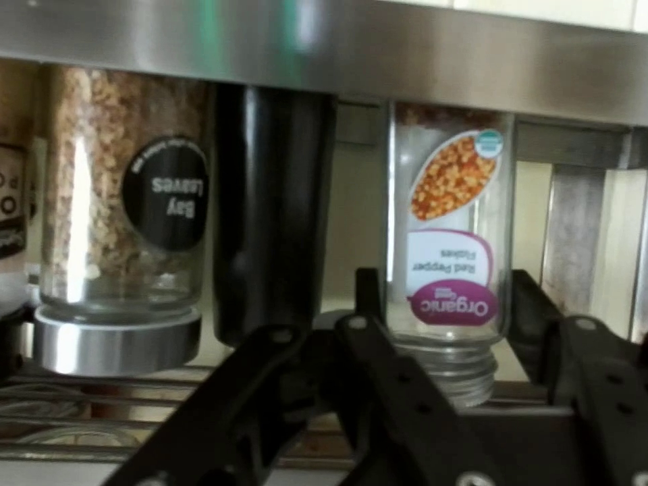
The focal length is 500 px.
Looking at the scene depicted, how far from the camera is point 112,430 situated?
0.170 m

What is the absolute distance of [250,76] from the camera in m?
0.123

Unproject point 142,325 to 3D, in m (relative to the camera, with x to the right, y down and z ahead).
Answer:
(-0.046, 0.021, 0.129)

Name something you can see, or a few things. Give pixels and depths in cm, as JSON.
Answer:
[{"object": "shelf lip", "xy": [493, 63], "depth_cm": 12.6}]

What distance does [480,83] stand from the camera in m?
0.126

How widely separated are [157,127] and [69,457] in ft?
0.290

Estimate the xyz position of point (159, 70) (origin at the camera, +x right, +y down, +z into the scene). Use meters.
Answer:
(-0.040, -0.042, 0.122)

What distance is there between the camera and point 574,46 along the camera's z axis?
0.126 metres

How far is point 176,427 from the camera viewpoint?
0.295 ft

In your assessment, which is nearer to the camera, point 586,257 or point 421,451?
point 421,451

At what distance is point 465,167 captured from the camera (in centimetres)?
14.5

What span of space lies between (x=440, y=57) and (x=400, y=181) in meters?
0.038

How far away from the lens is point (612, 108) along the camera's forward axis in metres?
0.128

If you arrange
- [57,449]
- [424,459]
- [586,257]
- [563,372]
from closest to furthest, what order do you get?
1. [424,459]
2. [563,372]
3. [57,449]
4. [586,257]

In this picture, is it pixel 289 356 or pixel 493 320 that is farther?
pixel 493 320

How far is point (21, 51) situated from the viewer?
0.120 metres

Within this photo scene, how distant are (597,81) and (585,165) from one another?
95mm

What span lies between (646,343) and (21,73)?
0.174 metres
